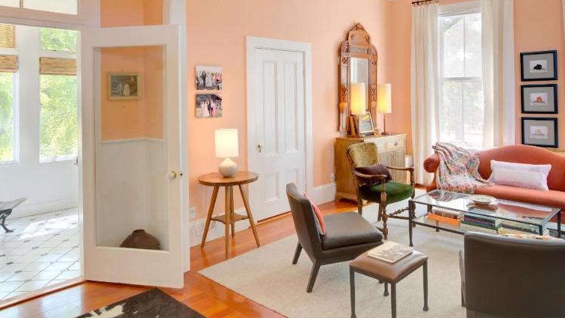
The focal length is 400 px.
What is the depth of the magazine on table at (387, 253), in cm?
277.9
